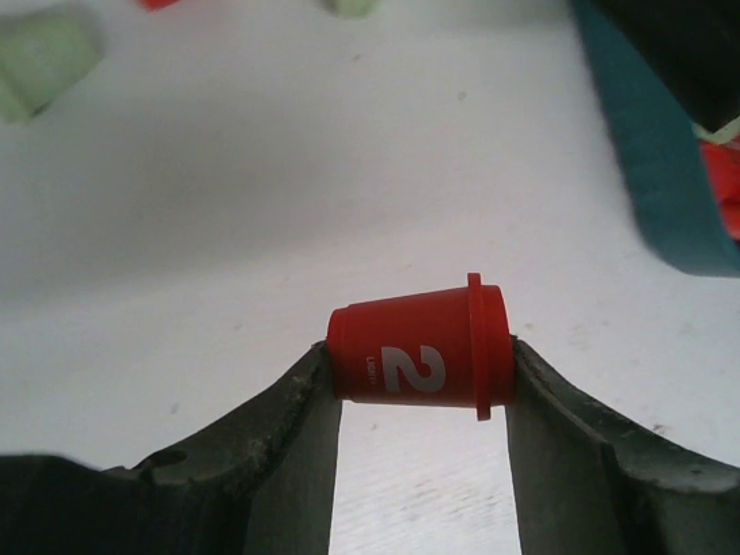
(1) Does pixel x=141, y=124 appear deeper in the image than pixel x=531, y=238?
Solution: Nope
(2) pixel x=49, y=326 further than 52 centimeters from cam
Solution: Nope
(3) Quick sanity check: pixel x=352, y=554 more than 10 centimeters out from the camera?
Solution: Yep
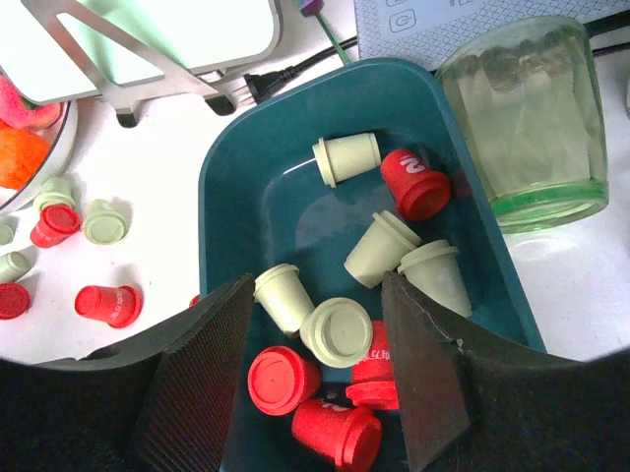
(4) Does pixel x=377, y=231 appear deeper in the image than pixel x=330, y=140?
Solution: Nope
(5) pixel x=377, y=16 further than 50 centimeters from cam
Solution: Nope
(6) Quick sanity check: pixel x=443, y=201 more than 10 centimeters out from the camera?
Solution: Yep
